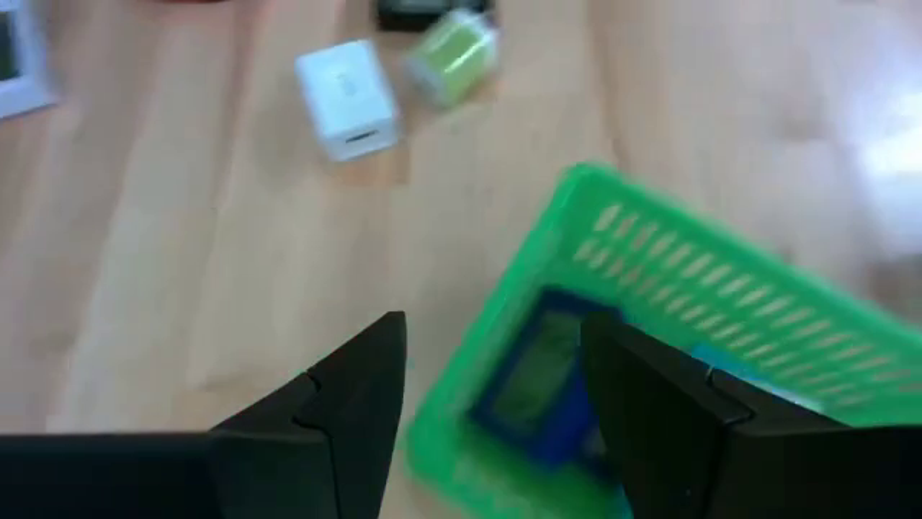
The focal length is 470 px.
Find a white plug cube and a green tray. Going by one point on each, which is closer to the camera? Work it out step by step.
White plug cube: at (347, 92), depth ≈ 20.9 cm
Green tray: at (620, 247), depth ≈ 17.8 cm
Depths: 17.8 < 20.9
Closer: green tray
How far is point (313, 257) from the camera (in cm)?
20.9
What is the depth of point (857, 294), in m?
0.206
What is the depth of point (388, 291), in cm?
20.4
